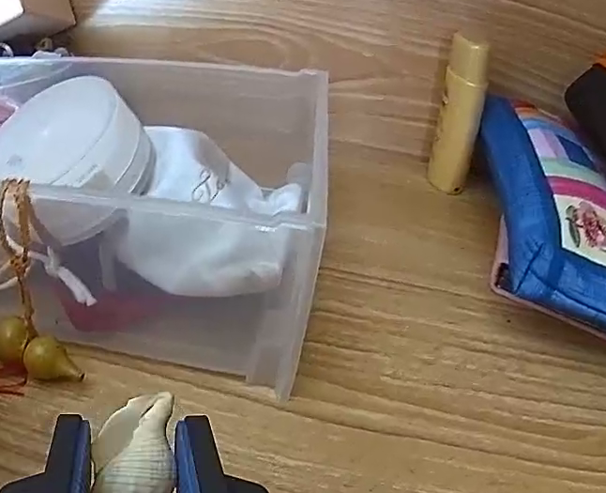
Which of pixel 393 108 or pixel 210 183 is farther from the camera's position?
pixel 393 108

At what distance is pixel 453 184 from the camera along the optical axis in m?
0.38

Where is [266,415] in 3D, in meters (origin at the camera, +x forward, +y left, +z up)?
(0.211, 0.012, -0.062)

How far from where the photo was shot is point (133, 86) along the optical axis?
0.31 meters

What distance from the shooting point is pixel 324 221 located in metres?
0.18

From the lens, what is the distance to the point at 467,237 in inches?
13.57

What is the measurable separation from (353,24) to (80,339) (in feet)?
0.93

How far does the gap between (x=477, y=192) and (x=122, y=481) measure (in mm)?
347

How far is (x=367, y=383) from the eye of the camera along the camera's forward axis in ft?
0.77

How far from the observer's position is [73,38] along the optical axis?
0.40m

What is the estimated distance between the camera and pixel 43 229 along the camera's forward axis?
7.24 inches

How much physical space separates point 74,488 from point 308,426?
0.14 metres

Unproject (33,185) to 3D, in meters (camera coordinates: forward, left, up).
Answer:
(0.178, 0.088, 0.022)

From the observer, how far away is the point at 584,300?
0.768 ft

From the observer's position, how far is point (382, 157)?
419mm

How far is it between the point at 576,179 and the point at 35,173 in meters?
0.25

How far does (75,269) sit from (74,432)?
0.11 metres

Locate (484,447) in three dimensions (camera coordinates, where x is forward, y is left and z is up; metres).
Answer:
(0.214, -0.076, -0.075)

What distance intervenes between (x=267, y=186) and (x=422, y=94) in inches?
5.72

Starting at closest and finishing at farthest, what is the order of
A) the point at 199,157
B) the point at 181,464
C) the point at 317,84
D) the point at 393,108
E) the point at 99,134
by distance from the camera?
the point at 181,464 < the point at 99,134 < the point at 199,157 < the point at 317,84 < the point at 393,108

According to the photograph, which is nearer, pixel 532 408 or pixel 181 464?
pixel 181 464

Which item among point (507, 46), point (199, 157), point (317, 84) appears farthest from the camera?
point (507, 46)

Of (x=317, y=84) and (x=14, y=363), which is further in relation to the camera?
(x=317, y=84)
